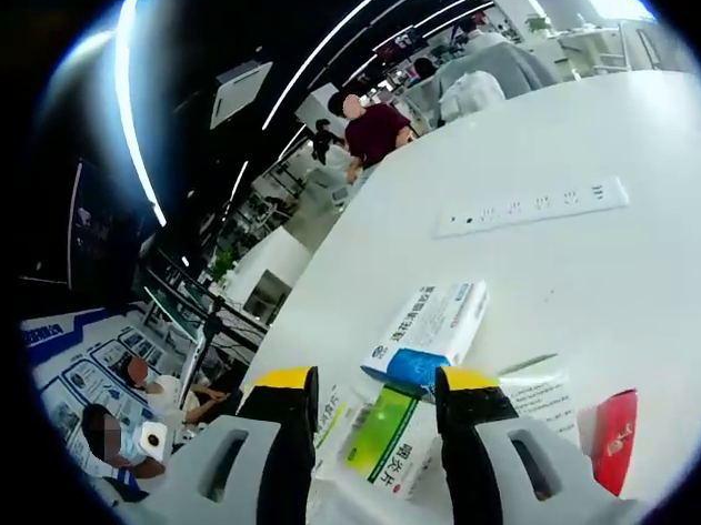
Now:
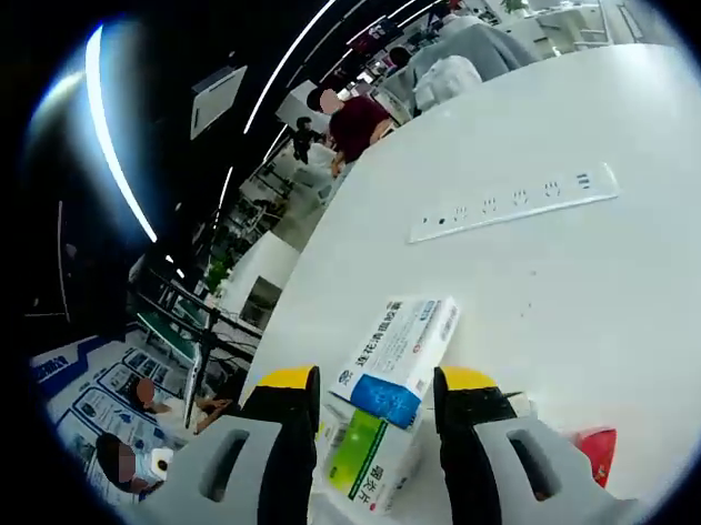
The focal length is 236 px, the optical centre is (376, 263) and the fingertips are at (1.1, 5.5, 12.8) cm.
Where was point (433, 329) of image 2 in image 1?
[468, 308]
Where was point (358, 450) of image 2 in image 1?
[383, 429]
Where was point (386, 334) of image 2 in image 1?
[421, 313]
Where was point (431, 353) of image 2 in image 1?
[466, 329]
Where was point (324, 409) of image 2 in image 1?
[346, 391]
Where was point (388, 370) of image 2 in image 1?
[427, 342]
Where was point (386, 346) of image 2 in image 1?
[422, 323]
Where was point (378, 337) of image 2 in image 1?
[413, 316]
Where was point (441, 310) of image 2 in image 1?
[474, 292]
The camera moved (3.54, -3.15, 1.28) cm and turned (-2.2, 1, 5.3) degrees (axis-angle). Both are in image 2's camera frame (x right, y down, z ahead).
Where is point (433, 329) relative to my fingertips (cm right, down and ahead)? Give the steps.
Same point in image 1: (468, 308)
Lens distortion: small
Corrected for the turn = (468, 308) rotated by (2.2, -1, -5.3) degrees = (466, 290)
Parallax in y = 290 - 329 = -39 px
Pixels from centre = 290 - 263 = 27 px
Depth = (focal length * move down - pixels from centre * move ahead) / parallax = (236 * (-3.15) - 27 * 1.28) / (-39) = (-743.4 - 34.56) / (-39) = -777.96 / (-39) = 19.9 cm
Right of the camera: about 5.1 cm
Down from the camera: about 5.8 cm
Offset = (right, down, depth) - fingertips = (5.1, 5.8, 19.9) - (1.1, 5.5, 12.8) = (4.0, 0.3, 7.1) cm
Would closing now pinch that exact spot? no
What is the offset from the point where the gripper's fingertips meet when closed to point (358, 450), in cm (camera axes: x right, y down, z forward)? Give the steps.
Same point in image 1: (383, 429)
Lens distortion: too large to triangulate
Depth: about 17.2 cm
Right of the camera: about -1.7 cm
Down from the camera: about 17.7 cm
Offset = (right, down, depth) - fingertips = (-1.7, 17.7, 17.2) - (1.1, 5.5, 12.8) = (-2.8, 12.2, 4.4) cm
Would closing now pinch that exact spot? no
